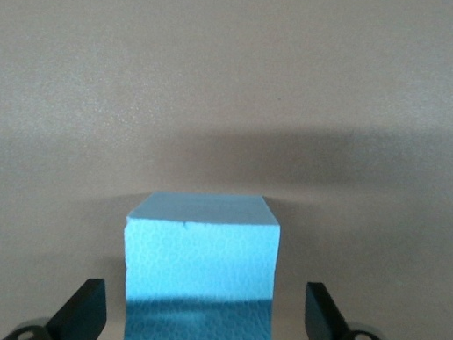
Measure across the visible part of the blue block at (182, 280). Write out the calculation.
Actual size ≈ 5.7 cm
Edge pixels: (126, 279), (274, 283)
Size in pixels = √((274 − 126)² + (283 − 279)²) = 148 px
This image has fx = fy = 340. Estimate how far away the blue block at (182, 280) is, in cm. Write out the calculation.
Distance from the camera = focal length × actual size / size in pixels = 340 × 5.7 / 148 = 13.1 cm
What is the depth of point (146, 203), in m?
0.155
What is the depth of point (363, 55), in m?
0.177
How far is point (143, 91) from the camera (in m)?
0.176
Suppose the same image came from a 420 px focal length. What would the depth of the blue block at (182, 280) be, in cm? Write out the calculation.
Distance from the camera = focal length × actual size / size in pixels = 420 × 5.7 / 148 = 16.2 cm
